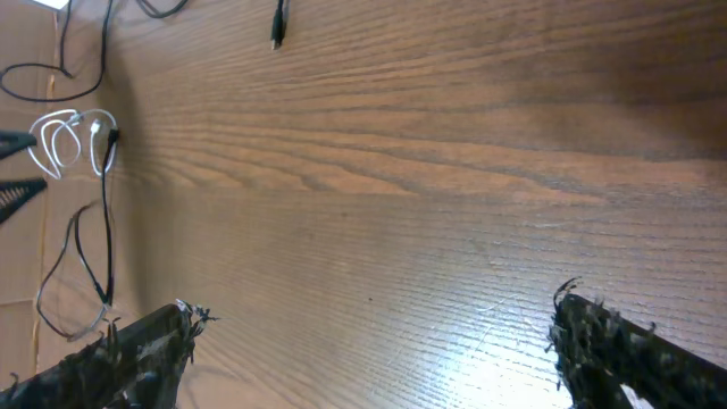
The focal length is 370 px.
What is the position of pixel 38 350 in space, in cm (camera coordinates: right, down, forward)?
(-67.3, 30.9, 76.4)

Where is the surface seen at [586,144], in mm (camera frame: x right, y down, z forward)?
(112, -29, 181)

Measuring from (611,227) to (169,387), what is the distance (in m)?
0.19

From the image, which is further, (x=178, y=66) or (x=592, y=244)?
(x=178, y=66)

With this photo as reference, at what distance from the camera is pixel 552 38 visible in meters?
0.19

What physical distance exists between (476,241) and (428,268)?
36 millimetres

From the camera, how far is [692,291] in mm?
156

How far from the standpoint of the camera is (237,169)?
0.36 metres

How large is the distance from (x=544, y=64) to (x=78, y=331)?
2.532 feet

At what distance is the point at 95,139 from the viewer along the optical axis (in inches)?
23.49

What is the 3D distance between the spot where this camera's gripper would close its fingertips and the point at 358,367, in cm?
18.7

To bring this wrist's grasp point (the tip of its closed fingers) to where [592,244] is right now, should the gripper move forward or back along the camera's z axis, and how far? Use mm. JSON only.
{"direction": "forward", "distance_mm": 84}

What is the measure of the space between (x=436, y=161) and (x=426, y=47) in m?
0.07

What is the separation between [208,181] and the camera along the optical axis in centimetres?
38.8

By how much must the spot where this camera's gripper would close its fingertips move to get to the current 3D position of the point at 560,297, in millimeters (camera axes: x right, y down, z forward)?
(103, 13, 92)

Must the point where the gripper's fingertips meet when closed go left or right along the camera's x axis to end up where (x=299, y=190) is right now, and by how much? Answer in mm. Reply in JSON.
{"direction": "left", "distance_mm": 50}

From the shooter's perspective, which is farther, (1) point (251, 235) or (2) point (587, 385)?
(1) point (251, 235)

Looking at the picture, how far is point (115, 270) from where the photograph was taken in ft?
1.75

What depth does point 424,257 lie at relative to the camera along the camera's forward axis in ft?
0.77

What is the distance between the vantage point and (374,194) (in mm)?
259

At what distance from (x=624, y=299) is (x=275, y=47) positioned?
0.31 metres

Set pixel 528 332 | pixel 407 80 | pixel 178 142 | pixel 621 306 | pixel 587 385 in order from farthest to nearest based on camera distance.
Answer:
pixel 178 142 → pixel 407 80 → pixel 528 332 → pixel 621 306 → pixel 587 385

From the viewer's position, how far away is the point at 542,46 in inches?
7.68

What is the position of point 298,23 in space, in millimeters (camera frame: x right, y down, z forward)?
(-53, -152, 312)

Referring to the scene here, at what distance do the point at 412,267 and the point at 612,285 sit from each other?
0.11 m

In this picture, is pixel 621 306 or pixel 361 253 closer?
pixel 621 306

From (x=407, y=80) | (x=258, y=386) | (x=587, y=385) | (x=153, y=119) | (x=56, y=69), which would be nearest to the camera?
(x=587, y=385)
